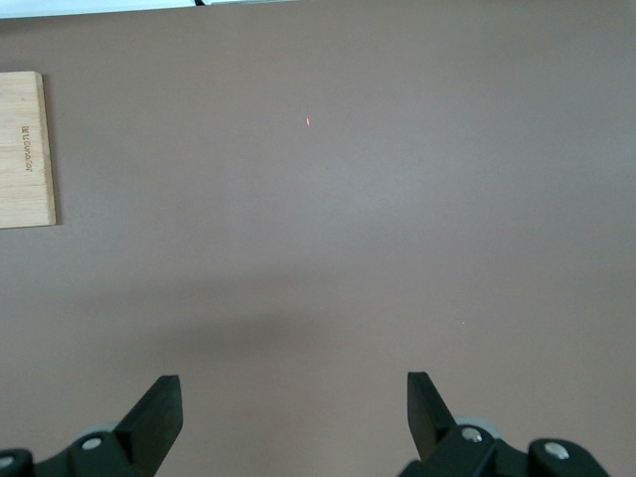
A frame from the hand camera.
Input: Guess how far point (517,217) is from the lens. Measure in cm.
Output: Its depth is about 62.4 cm.
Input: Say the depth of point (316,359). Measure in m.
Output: Point (316,359) sits about 0.631 m away.
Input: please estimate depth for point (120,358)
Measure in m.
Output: That's 0.627 m.
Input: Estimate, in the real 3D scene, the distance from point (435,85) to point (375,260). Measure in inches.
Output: I get 11.7 in.
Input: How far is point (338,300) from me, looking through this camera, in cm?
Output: Somewhere near 62.7 cm.
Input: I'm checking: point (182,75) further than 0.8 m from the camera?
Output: nope
